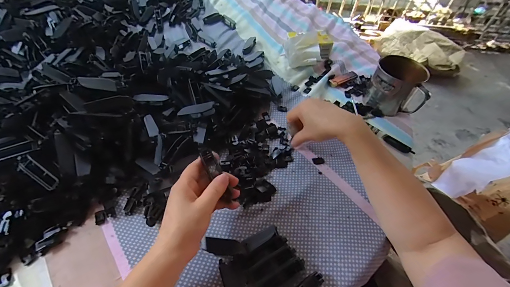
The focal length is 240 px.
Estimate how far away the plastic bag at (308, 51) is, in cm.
59.2
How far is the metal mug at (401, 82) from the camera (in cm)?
48.1
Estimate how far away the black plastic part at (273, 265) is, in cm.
31.3
